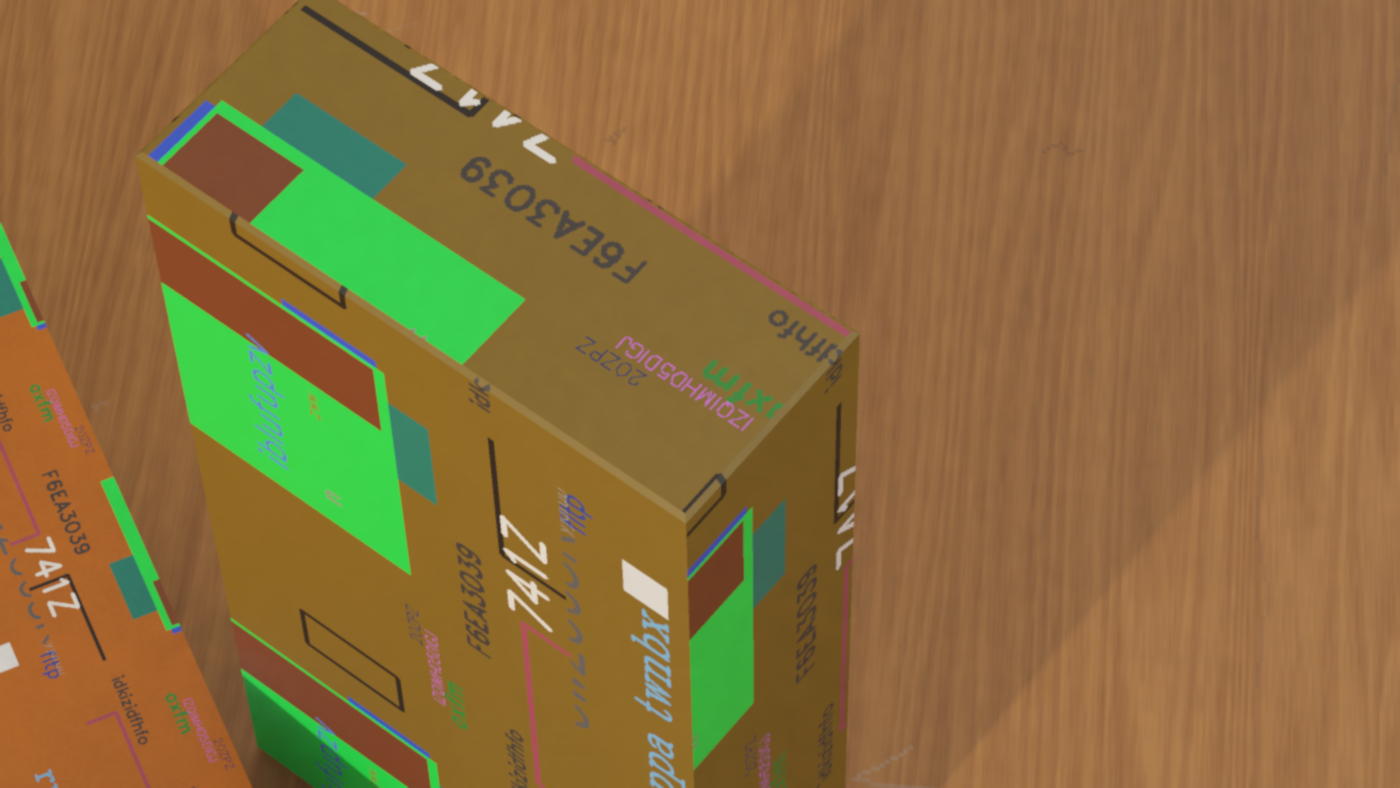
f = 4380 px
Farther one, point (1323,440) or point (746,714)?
Point (1323,440) lies farther out.
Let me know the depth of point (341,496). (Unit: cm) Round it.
Looks like 65 cm.
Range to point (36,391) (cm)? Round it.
77 cm from the camera.
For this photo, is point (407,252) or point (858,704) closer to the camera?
The nearer one is point (407,252).
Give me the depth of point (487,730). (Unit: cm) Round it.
Approximately 68 cm.
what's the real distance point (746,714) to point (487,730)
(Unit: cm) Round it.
Best guess: 5 cm.
